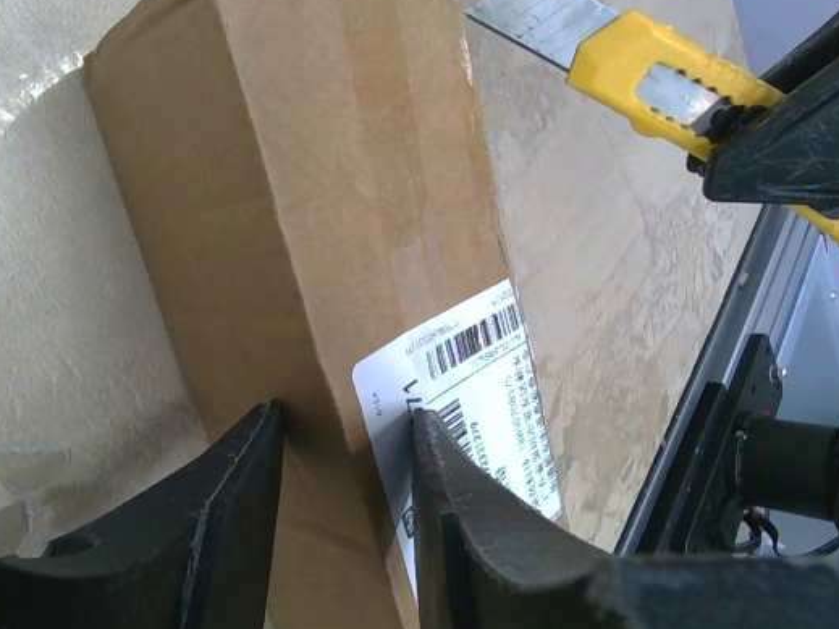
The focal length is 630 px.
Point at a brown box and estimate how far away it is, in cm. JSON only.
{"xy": [283, 97], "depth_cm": 11.9}
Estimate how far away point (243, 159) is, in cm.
12.1
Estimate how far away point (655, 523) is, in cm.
39.3
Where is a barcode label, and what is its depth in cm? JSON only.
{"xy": [495, 327], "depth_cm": 16.6}
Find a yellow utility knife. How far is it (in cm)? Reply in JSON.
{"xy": [624, 60], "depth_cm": 15.9}
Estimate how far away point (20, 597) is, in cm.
4.3
